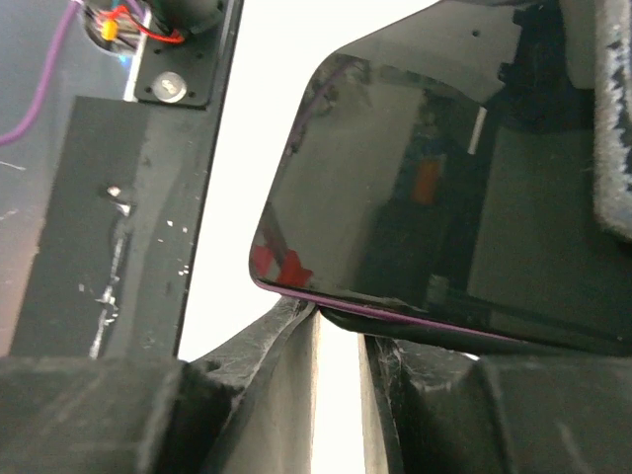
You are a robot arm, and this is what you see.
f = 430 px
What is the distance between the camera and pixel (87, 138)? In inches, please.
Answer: 15.9 inches
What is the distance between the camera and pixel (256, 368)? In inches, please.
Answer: 2.9 inches
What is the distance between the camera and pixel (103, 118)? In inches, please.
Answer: 16.0 inches
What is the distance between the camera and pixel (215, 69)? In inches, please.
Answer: 16.1 inches
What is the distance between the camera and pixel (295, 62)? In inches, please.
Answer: 16.3 inches
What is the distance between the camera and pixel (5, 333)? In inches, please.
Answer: 14.6 inches
